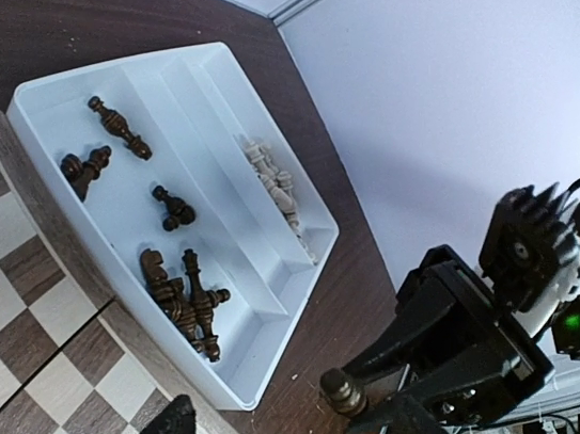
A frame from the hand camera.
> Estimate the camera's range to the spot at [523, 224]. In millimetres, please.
The spot at [523, 224] lies at roughly 110 mm from the camera.
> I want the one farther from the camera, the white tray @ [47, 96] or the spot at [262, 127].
Measured from the camera, the farther of the white tray @ [47, 96] and the spot at [262, 127] is the spot at [262, 127].
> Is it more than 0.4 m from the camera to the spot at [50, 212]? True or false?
false
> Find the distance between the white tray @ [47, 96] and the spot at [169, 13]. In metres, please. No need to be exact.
A straight line from the white tray @ [47, 96] to the spot at [169, 13] would be 0.25 m long.
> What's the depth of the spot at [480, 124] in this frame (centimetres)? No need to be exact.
The spot at [480, 124] has a depth from the camera of 57 cm.
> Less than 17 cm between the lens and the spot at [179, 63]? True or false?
false
